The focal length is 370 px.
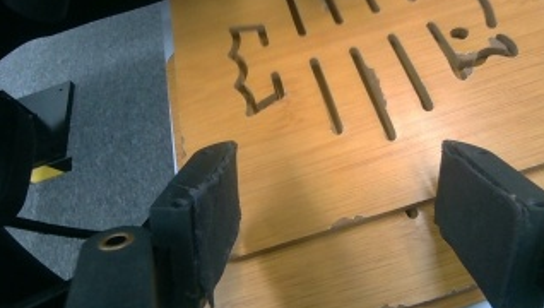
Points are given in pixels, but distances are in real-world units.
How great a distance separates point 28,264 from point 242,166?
0.725ft

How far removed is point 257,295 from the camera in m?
0.103

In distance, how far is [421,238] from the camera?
9.0 centimetres

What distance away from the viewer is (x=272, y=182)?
4.61 inches

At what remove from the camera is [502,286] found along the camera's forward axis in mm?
62

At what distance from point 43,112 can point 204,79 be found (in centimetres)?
125.4

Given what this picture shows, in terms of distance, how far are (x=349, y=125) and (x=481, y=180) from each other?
54 mm

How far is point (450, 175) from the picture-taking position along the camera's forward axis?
0.081 metres

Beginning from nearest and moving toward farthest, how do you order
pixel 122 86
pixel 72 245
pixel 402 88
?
pixel 402 88, pixel 72 245, pixel 122 86

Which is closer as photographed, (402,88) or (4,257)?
(402,88)

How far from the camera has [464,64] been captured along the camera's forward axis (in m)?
0.117

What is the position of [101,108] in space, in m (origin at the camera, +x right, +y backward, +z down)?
(-0.506, -1.155, -0.137)

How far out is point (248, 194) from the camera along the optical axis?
0.114 metres

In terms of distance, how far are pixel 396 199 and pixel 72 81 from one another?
1367 millimetres

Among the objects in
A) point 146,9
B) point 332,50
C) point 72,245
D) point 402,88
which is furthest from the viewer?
point 146,9

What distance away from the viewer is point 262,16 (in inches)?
6.34

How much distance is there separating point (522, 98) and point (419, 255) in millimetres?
63

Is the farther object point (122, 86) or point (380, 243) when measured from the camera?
point (122, 86)

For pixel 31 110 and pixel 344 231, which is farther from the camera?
pixel 31 110

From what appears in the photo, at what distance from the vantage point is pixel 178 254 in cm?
6.7

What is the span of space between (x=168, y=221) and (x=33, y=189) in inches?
46.36

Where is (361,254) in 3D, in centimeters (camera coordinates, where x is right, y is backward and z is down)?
(2.5, -10.2, 2.8)

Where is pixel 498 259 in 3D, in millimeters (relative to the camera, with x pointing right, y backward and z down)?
(41, -64, 19)
